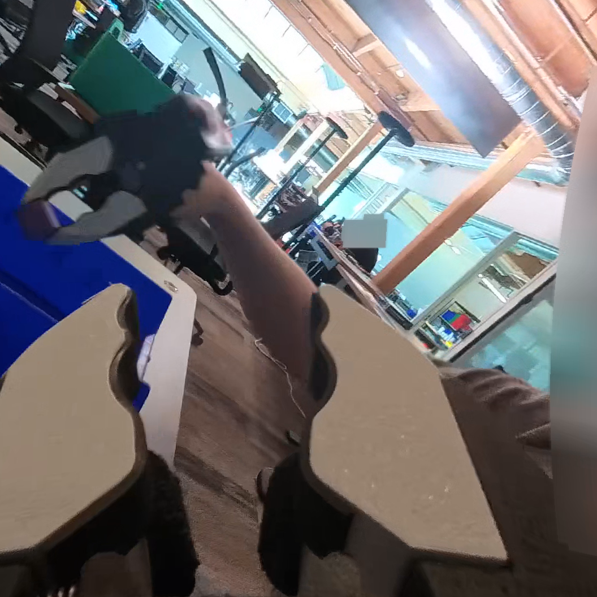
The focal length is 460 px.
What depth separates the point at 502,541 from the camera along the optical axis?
2.59 inches

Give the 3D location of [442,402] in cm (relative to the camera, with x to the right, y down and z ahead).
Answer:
(2.6, 2.0, 9.0)

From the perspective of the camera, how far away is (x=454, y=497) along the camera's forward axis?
0.071m

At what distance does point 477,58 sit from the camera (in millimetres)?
3917

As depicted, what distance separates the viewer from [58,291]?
51.1 cm

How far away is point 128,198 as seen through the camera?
1.234ft

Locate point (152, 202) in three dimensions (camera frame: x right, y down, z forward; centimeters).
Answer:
(-12.8, -8.2, 38.3)

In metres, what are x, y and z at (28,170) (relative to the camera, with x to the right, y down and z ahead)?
(-0.493, -0.232, 0.774)

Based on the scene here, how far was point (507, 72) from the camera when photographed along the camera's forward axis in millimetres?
3927

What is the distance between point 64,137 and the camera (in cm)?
210.0

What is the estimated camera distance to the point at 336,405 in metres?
0.086

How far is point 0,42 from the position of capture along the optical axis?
4.418 metres

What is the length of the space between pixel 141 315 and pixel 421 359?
0.499 meters
